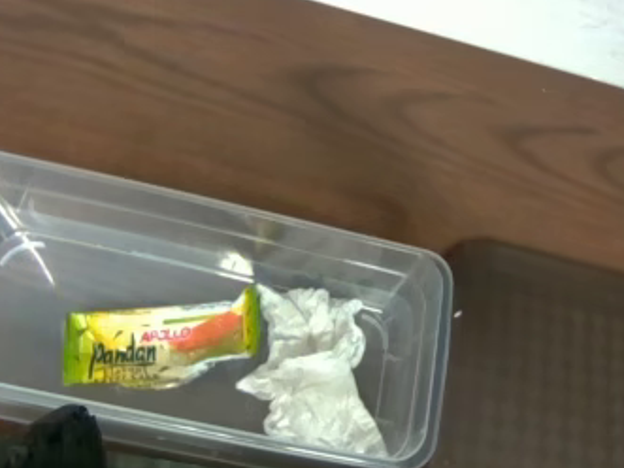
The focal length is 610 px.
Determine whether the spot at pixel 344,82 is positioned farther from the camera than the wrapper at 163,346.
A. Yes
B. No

A

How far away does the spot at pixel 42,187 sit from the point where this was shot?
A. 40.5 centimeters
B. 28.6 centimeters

A

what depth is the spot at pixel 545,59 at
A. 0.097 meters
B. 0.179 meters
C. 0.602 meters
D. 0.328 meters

C

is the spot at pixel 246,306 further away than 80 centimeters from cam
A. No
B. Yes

A

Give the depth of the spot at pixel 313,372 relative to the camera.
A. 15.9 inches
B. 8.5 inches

A

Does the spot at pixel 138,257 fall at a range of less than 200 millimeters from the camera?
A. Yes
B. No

B

